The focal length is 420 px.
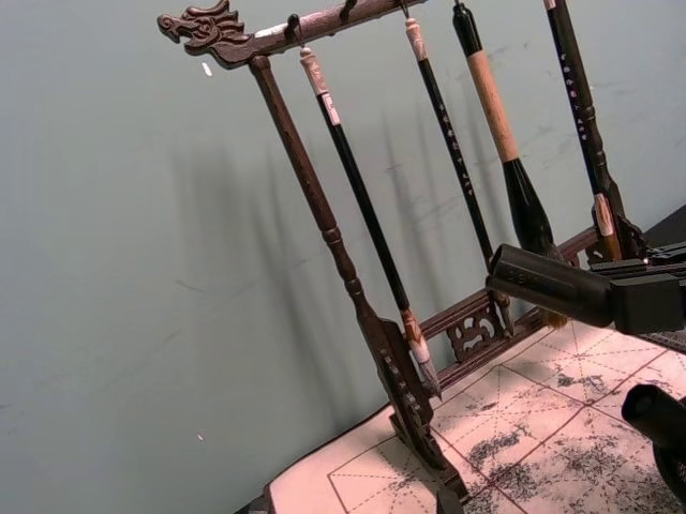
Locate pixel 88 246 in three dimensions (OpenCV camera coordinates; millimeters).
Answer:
(-203, -3, 332)

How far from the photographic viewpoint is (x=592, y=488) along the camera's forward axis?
249 mm

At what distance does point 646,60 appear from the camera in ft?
1.605

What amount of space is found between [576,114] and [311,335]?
290mm

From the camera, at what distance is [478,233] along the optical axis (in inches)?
13.46

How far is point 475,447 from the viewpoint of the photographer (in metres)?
0.290

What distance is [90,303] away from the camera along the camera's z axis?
0.337 m

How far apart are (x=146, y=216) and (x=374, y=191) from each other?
0.201 m

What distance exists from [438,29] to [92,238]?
0.358 meters

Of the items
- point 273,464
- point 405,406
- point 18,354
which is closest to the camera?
point 405,406

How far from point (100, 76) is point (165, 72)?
47 millimetres

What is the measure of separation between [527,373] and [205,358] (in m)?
0.270

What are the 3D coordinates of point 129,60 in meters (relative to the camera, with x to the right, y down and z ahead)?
(-0.168, -0.148, 0.325)

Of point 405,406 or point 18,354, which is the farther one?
point 18,354

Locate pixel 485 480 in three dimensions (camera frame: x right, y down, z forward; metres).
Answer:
(0.090, 0.148, 0.269)

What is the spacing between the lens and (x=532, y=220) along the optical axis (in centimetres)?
31.4

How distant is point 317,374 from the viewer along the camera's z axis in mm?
408

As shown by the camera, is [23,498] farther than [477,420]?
Yes

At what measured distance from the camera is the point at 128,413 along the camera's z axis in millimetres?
357

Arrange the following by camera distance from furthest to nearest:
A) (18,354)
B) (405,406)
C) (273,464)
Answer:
1. (273,464)
2. (18,354)
3. (405,406)

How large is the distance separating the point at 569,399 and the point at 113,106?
40.6 cm

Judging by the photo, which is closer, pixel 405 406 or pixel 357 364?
pixel 405 406

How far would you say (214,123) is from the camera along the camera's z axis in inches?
13.81
